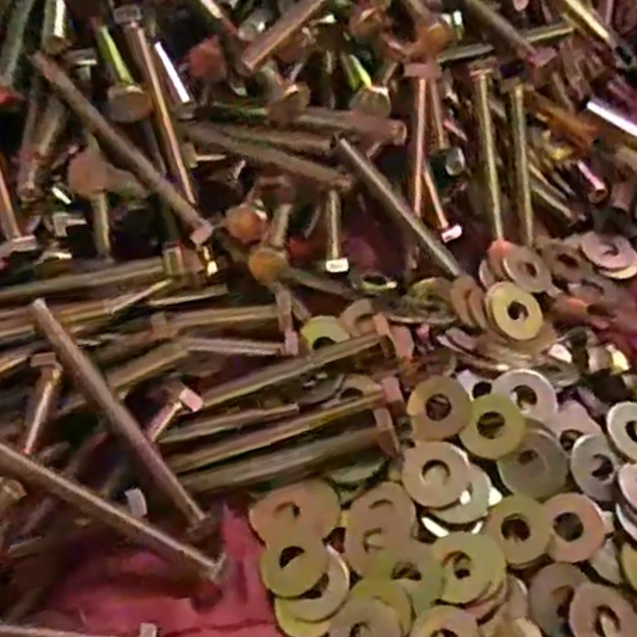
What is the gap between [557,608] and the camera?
26.9 centimetres

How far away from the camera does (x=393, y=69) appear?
343 mm

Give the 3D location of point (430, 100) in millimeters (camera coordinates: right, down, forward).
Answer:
(49, -96, 350)

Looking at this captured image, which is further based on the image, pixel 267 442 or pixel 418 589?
pixel 267 442

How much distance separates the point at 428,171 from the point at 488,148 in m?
0.030

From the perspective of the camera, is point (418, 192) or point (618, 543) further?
point (418, 192)

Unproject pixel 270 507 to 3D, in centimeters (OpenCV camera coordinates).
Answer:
(-1.8, 7.1, 30.4)

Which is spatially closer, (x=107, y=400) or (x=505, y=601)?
(x=505, y=601)

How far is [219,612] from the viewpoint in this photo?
279 mm

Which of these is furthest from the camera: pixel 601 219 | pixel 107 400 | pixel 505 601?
pixel 601 219

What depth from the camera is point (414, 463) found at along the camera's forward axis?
0.977 feet

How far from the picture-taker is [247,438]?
12.60 inches

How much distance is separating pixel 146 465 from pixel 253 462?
42 mm

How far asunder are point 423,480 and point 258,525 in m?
0.063

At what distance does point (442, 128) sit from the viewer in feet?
1.191

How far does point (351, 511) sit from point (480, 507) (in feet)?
0.155

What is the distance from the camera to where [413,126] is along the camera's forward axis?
352 mm

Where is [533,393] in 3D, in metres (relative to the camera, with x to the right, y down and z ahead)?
(0.083, 0.029, 0.307)

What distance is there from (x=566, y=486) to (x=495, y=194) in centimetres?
14.3

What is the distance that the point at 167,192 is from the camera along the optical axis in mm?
340

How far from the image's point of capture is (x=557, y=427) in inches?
11.88

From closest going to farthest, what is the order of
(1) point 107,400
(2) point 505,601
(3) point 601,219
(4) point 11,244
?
1. (2) point 505,601
2. (1) point 107,400
3. (4) point 11,244
4. (3) point 601,219

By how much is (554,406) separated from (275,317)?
11.7cm
